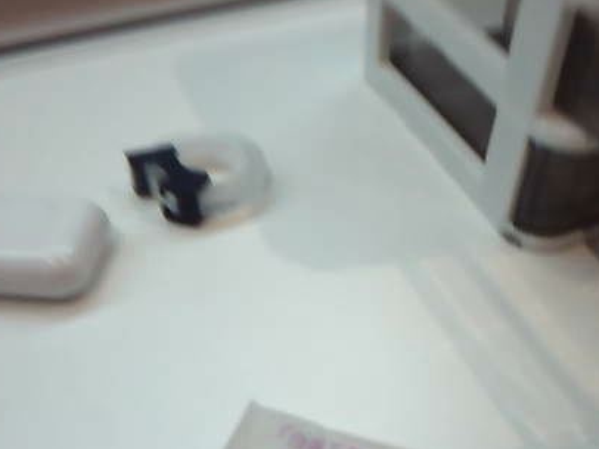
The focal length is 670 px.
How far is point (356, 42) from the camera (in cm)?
39.1
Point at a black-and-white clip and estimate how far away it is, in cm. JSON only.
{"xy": [194, 182], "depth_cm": 27.6}
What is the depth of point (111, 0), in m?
0.412
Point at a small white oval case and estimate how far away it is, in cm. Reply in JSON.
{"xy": [21, 247], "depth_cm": 24.0}
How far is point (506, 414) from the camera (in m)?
0.224
